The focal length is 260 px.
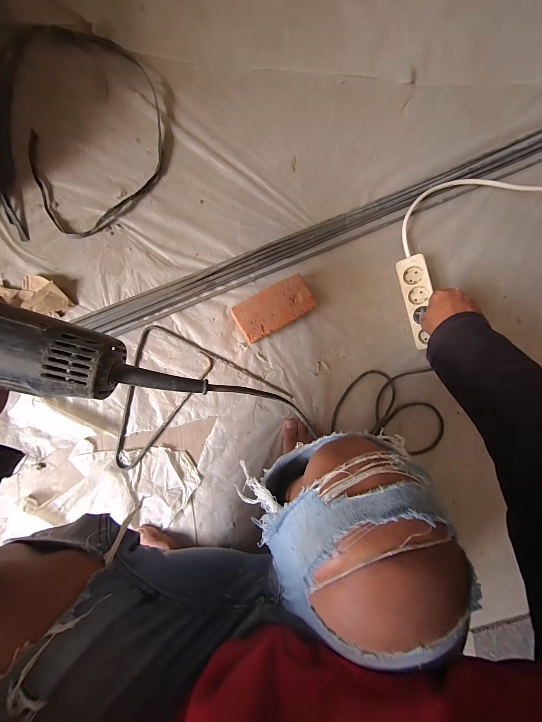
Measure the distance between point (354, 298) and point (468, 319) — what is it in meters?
0.230

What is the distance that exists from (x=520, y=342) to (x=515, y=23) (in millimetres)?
847

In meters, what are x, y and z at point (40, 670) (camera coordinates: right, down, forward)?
(-0.166, 0.223, 0.188)

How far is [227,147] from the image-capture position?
563mm

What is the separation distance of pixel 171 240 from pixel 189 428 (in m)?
0.387

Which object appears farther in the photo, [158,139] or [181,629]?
[158,139]

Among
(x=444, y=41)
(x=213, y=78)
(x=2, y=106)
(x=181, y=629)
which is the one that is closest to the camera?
(x=181, y=629)

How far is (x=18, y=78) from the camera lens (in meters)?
0.508

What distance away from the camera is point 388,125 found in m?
0.626

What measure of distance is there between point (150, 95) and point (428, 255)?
696 mm

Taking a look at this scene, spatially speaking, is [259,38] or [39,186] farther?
[259,38]

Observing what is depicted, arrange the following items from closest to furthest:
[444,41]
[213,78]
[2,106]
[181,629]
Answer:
[181,629], [2,106], [213,78], [444,41]

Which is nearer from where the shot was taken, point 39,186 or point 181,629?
point 181,629

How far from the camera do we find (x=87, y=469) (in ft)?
1.641

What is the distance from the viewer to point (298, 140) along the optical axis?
0.589 metres

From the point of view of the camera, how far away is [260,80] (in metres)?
0.586

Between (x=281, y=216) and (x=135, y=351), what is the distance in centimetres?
42.1

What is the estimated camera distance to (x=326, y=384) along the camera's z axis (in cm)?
56.8

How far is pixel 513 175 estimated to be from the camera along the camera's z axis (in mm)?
666

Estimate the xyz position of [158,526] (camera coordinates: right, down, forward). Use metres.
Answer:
(-0.222, 0.329, 0.517)

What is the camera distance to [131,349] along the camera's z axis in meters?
0.509

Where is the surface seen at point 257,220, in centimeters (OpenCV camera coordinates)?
(-3.0, -30.4, 56.4)

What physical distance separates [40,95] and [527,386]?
96.0 centimetres
